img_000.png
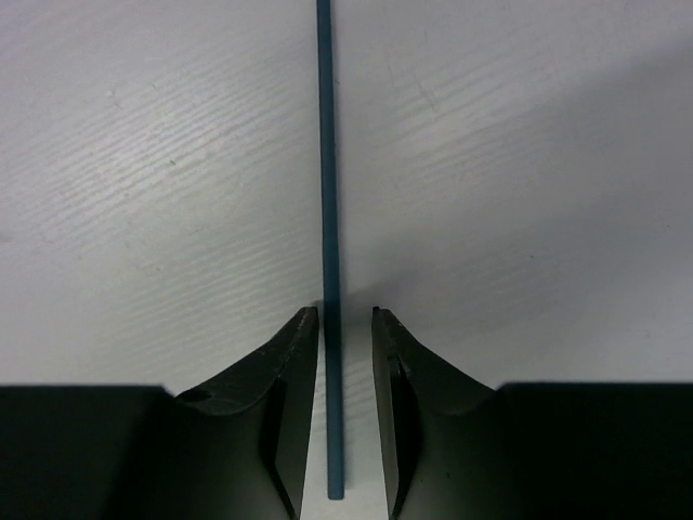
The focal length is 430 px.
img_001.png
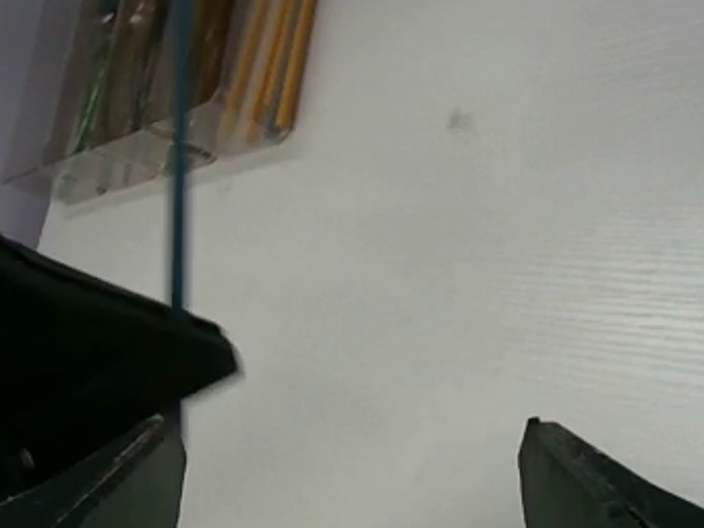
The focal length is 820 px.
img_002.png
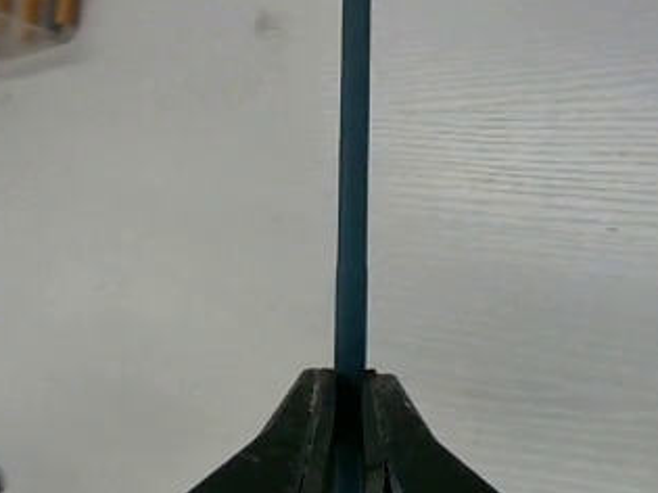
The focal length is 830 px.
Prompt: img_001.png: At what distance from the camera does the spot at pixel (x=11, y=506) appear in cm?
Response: 9.8 cm

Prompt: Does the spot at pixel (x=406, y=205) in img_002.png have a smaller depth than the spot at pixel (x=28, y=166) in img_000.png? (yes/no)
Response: no

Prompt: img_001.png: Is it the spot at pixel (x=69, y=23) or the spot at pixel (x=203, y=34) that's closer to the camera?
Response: the spot at pixel (x=203, y=34)

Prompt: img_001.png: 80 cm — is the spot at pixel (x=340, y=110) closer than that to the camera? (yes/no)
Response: yes

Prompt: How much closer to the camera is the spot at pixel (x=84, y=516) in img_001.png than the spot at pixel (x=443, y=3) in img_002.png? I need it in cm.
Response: 22.6 cm

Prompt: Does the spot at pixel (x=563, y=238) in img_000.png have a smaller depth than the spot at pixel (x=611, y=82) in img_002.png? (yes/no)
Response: yes

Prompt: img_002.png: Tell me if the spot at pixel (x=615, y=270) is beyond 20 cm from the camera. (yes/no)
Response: yes

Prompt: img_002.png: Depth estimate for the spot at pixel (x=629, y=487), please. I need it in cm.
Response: 25.7 cm

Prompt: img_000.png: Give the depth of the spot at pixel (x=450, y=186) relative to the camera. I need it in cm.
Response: 13.7 cm

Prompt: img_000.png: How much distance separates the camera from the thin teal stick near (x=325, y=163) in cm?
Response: 13.6 cm

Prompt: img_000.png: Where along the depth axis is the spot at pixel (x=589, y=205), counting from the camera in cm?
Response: 13.7 cm

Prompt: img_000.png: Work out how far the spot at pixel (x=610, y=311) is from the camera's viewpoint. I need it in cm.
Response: 14.5 cm

